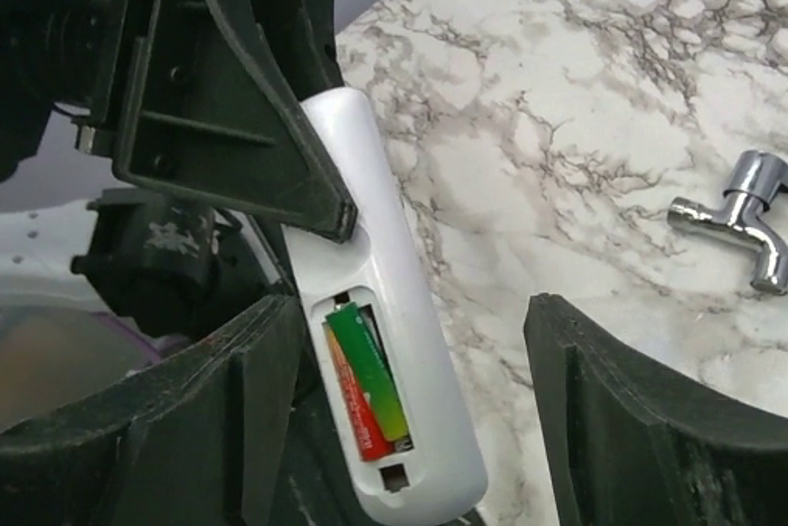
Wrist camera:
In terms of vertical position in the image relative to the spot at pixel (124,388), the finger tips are further up.
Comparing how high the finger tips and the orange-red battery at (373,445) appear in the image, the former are higher.
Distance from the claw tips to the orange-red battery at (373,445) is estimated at 0.058 m.
